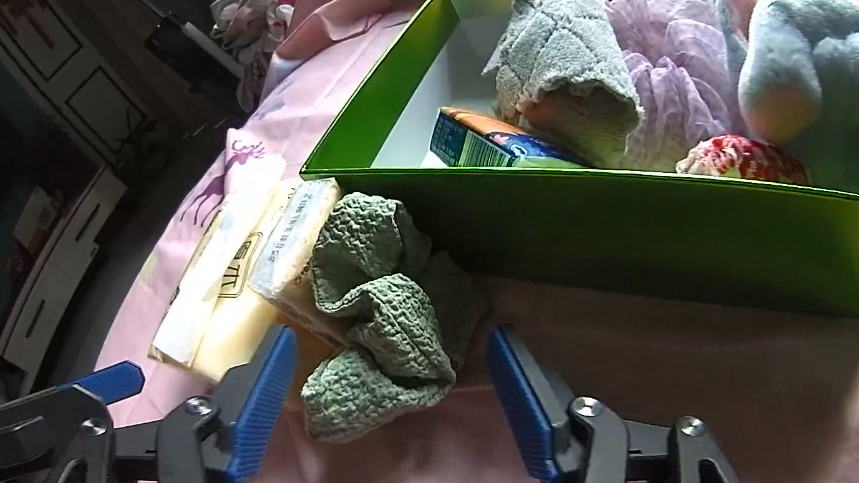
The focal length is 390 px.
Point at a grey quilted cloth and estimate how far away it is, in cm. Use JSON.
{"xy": [412, 309], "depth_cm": 11.9}
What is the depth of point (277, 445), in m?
0.16
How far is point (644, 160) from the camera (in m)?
0.12
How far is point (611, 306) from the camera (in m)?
0.14
